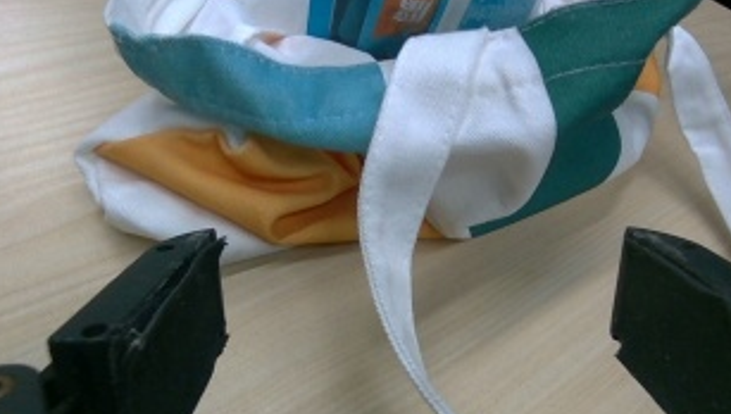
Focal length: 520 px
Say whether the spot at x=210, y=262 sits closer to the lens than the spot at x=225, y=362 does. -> Yes.
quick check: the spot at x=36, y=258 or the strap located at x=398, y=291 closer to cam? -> The strap located at x=398, y=291.
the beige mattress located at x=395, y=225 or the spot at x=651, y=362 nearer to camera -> Not in the image.
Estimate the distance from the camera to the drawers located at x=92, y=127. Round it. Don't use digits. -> Not in the image.
